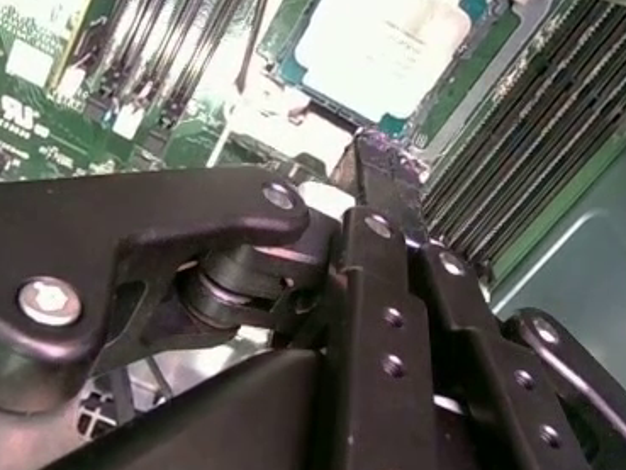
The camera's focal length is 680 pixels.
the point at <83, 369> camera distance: 7.0 centimetres
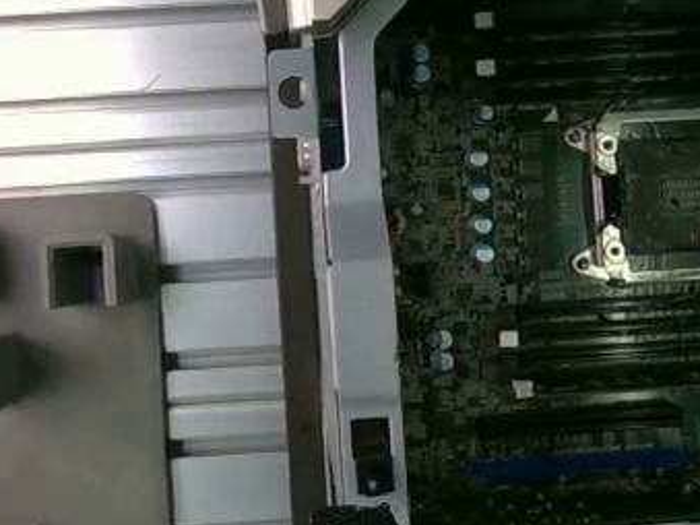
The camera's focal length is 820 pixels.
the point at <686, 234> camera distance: 36.7 centimetres
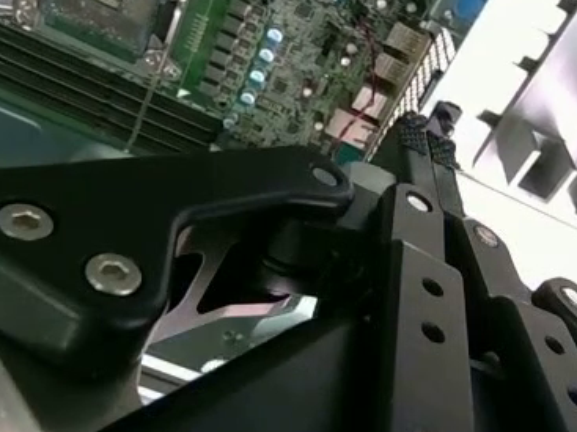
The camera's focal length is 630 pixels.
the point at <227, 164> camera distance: 10.5 centimetres
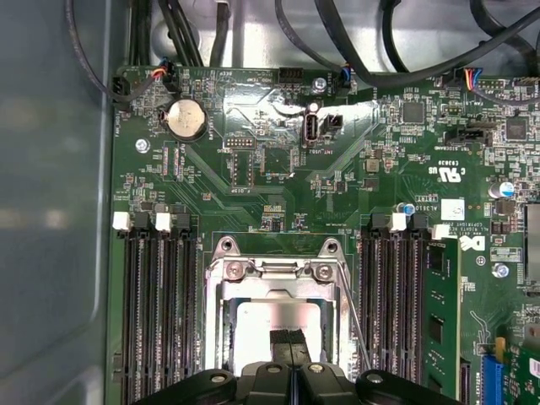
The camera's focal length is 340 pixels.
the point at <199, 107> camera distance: 17.4 centimetres
